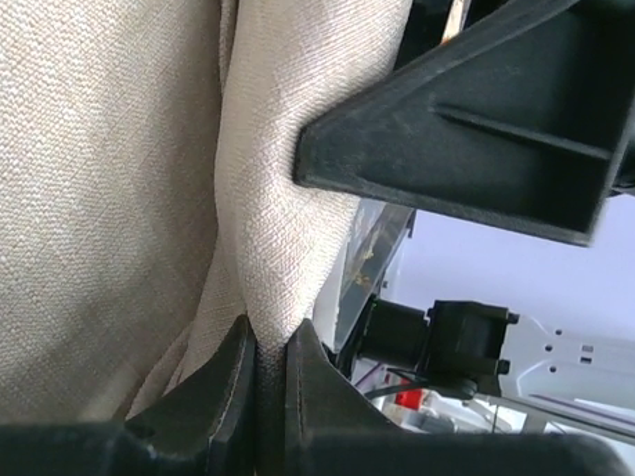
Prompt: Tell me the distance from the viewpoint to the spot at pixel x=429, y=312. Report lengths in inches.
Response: 21.3 in

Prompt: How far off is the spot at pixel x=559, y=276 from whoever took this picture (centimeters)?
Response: 76.5 cm

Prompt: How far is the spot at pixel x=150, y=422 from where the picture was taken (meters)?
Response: 0.075 m

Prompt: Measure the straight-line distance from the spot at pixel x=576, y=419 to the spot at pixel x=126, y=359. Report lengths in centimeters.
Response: 68.8 cm

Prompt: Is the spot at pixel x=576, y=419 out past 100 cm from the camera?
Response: nope

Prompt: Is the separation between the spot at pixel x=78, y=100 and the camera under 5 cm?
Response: nope

